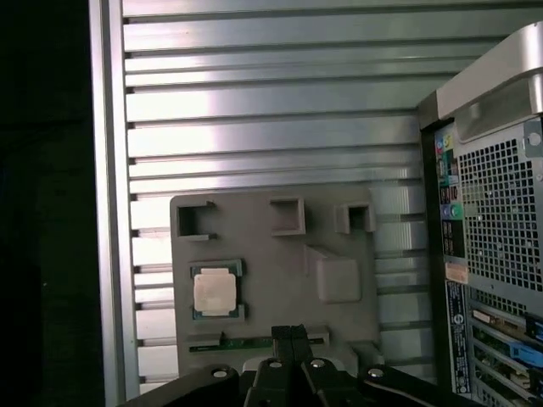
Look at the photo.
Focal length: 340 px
- pixel (139, 198) depth (millimeters): 372
- depth at pixel (355, 308) (millimeters): 365
- spatial distance pixel (139, 198) to pixel (135, 126) (millimeters): 81
- pixel (316, 337) depth from viewpoint (millimeters): 340
- estimated 3D distance, pixel (472, 189) to pixel (222, 312) (millimeters): 268
- pixel (222, 312) z-depth (millimeters): 348
- pixel (135, 126) z distance from camera (millimeters): 375
- pixel (310, 46) ↔ pixel (355, 308) distance (millimeters): 296
